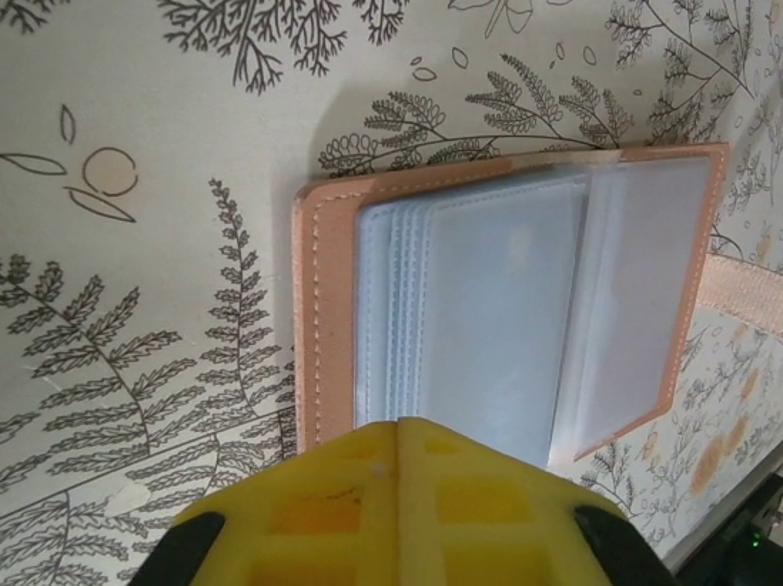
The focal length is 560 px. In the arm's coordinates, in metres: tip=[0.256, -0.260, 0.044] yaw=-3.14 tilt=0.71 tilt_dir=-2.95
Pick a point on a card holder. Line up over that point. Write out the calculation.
Card holder: pixel (498, 294)
Going straight down, the gripper lands at: (325, 391)
Error right in the image ≈ 0.041 m
Error up in the image ≈ 0.012 m
Image right, in the arm's axes = (cos(yaw), sin(yaw)) = (cos(-3.14), sin(-3.14)) = (-1.000, -0.002)
Image up, in the arm's axes = (-sin(yaw), cos(yaw)) = (0.002, -1.000)
Move = error right * image right + error up * image up = 0.041 * (-1.000, -0.002) + 0.012 * (0.002, -1.000) = (-0.041, -0.012) m
Goal = tip + move = (0.256, -0.260) + (-0.041, -0.012) = (0.215, -0.272) m
Distance to move = sqrt((-0.041)^2 + (-0.012)^2) = 0.043 m
Lined up before moving (within 0.02 m)? 0.043 >= 0.02, so no
